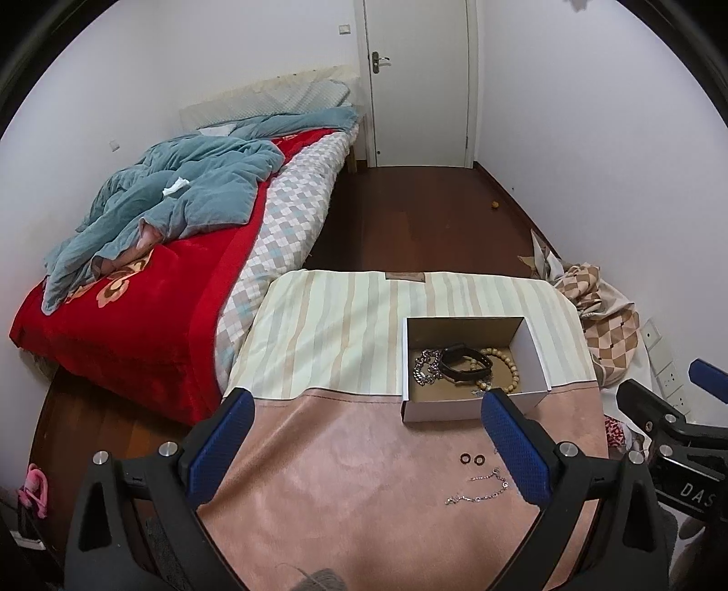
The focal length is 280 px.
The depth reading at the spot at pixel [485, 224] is 58 inches.
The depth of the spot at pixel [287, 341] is 17 inches.
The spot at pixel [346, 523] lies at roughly 10 inches from the camera.
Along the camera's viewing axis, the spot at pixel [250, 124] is 65 inches out.
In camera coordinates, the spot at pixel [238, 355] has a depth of 17 inches.
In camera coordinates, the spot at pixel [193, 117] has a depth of 64 inches.
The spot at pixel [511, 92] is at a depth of 46 inches.
